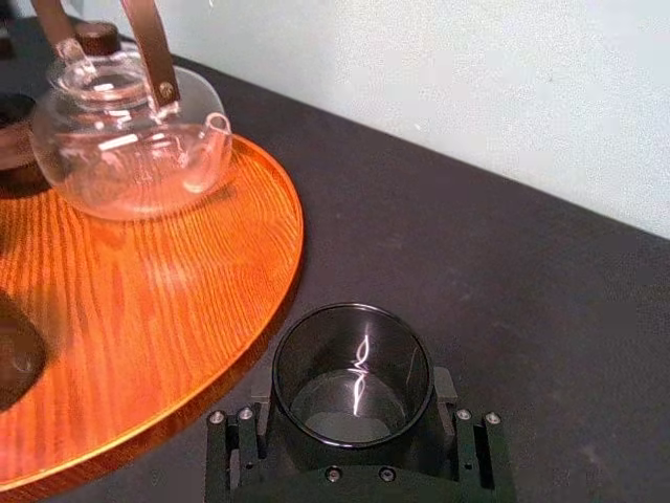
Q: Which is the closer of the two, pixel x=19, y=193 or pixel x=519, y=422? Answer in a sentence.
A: For pixel x=19, y=193 versus pixel x=519, y=422, closer to the camera is pixel x=519, y=422.
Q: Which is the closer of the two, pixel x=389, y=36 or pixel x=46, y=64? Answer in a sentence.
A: For pixel x=389, y=36 versus pixel x=46, y=64, closer to the camera is pixel x=389, y=36.
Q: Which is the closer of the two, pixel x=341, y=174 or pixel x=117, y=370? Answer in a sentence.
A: For pixel x=341, y=174 versus pixel x=117, y=370, closer to the camera is pixel x=117, y=370.
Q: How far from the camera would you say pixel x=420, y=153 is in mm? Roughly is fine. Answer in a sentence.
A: The z-distance from the camera to pixel x=420, y=153 is 398 millimeters.
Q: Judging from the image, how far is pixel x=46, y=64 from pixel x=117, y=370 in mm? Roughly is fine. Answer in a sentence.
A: In the real scene, pixel x=46, y=64 and pixel x=117, y=370 are separated by 517 millimeters, point to point.
